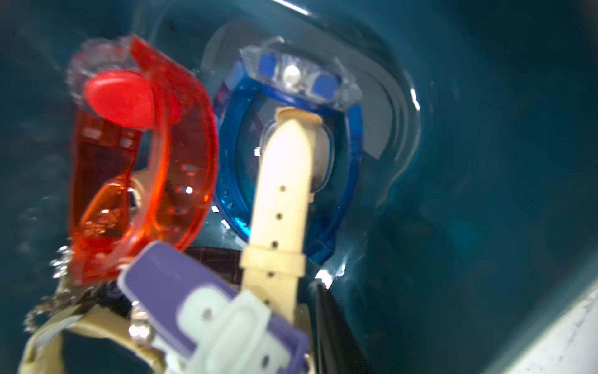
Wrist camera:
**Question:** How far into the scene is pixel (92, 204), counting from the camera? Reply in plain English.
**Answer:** From where the picture was taken, pixel (92, 204) is about 8.5 cm away.

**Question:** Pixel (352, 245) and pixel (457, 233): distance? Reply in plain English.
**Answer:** The real-world distance between pixel (352, 245) and pixel (457, 233) is approximately 5.4 cm.

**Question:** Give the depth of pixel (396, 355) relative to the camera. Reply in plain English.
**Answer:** Pixel (396, 355) sits 7.2 cm from the camera.

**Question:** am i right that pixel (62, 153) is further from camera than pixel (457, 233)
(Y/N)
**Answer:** Y

